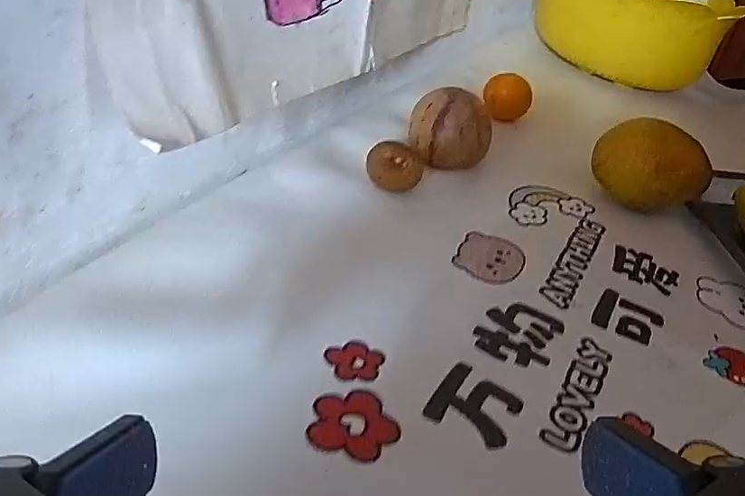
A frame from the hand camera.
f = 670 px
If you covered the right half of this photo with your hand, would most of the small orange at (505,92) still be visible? no
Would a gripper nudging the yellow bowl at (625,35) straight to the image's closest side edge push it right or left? right
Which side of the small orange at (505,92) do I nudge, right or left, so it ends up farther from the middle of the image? left
